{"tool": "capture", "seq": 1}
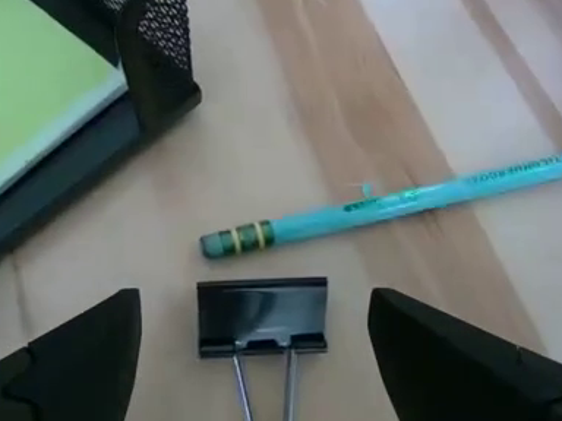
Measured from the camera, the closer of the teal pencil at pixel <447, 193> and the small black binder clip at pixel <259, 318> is the small black binder clip.
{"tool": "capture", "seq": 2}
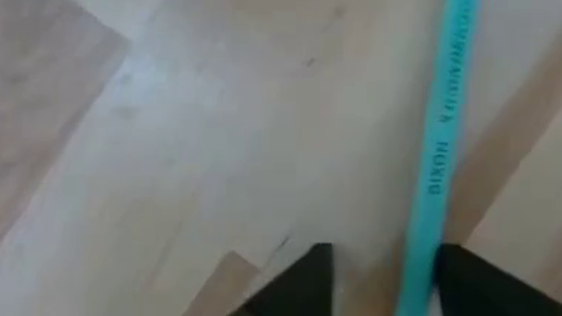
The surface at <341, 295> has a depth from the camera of 9.4 cm.
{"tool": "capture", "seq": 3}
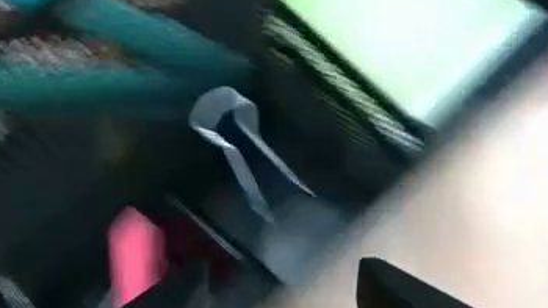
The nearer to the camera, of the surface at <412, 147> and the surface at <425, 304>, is the surface at <425, 304>.
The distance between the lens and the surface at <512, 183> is 17.1 cm.
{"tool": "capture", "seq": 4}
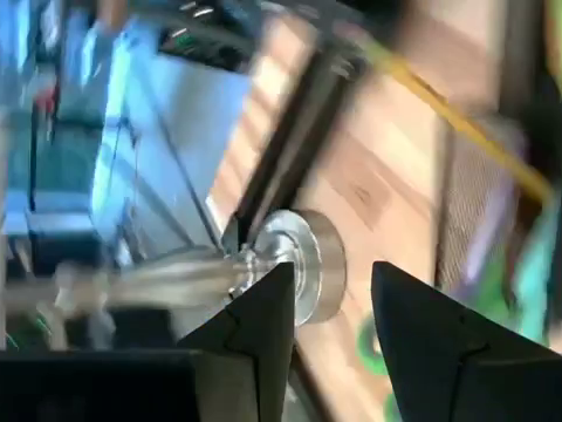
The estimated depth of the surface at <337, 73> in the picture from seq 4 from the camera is 37.9 cm.
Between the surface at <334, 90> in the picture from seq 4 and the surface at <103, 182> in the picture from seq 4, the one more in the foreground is the surface at <334, 90> in the picture from seq 4.
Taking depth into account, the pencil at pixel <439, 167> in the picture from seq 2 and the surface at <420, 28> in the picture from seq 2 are 2.7 cm apart.
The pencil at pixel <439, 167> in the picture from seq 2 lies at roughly 9.1 cm from the camera.
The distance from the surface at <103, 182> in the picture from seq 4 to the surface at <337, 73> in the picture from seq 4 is 450.1 cm.
